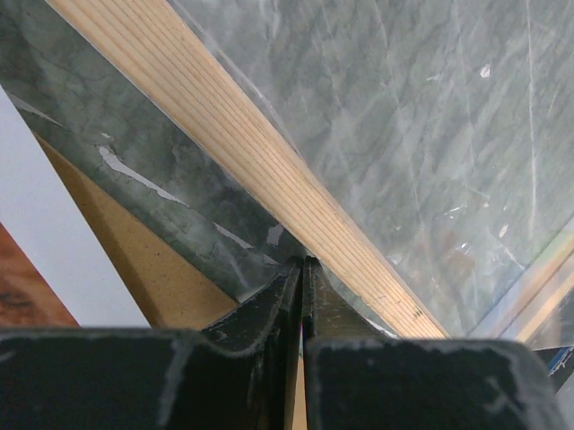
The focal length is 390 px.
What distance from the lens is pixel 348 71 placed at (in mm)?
130

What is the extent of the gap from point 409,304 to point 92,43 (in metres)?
0.158

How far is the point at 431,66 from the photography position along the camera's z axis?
144 millimetres

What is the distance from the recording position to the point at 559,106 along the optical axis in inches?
7.39

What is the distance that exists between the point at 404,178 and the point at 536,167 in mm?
96

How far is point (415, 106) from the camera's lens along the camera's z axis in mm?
148

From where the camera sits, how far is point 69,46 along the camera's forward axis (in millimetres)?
97

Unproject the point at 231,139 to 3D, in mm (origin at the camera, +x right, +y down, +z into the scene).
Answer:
(-16, -22, 117)

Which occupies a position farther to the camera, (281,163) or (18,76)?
(281,163)

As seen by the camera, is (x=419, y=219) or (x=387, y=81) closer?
(x=387, y=81)

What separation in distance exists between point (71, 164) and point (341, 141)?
0.085 m

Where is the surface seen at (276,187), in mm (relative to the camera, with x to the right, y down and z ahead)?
(-3, -9, 129)

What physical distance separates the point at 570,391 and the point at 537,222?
0.273 metres

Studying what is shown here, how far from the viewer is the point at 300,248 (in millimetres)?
151

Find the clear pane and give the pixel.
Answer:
(441, 152)

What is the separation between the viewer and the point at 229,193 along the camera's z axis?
12.9 cm

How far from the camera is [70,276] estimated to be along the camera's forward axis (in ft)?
0.358

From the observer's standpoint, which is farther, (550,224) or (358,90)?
(550,224)
